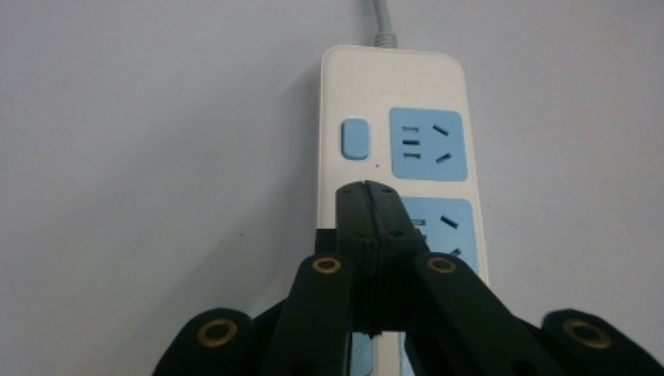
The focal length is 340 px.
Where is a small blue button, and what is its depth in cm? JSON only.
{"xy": [353, 126], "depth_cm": 15.1}
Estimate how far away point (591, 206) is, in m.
0.186
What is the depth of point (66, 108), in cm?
16.9
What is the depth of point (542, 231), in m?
0.179
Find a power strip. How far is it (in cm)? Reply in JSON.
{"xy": [395, 119], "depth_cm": 15.6}
